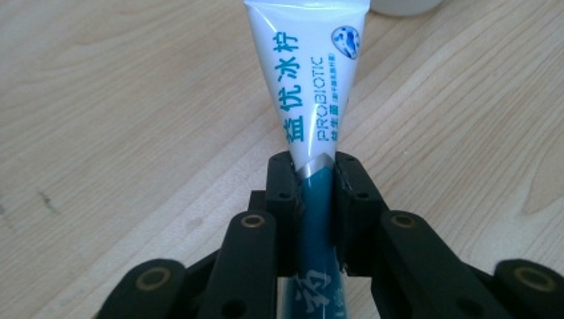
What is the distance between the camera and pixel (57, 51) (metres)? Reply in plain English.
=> Pixel (57, 51) has a depth from the camera of 0.163 metres.
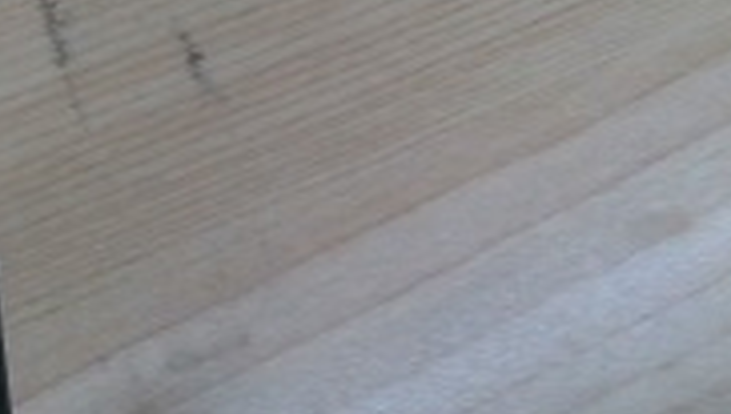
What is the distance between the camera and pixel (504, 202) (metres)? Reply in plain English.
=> Pixel (504, 202) has a depth from the camera of 0.135 metres.
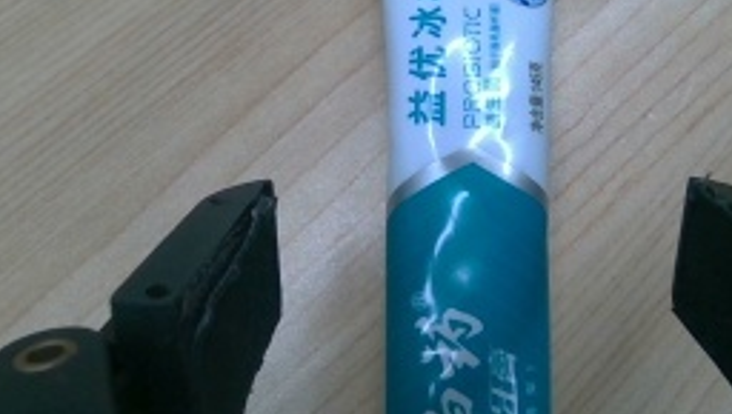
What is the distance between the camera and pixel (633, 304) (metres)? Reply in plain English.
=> Pixel (633, 304) has a depth from the camera of 0.137 metres.
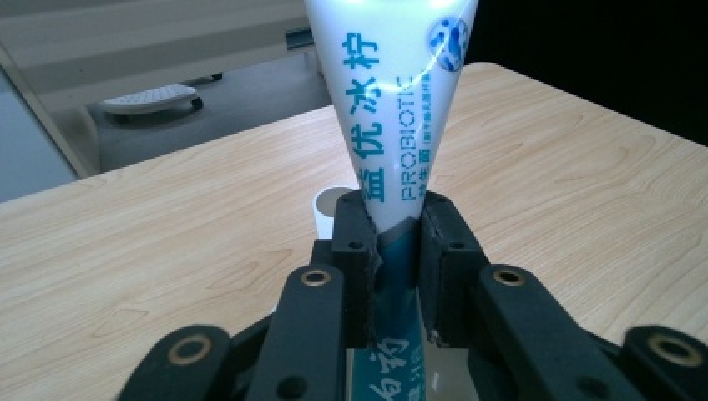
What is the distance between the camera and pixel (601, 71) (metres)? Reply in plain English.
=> Pixel (601, 71) has a depth from the camera of 1.015 metres.
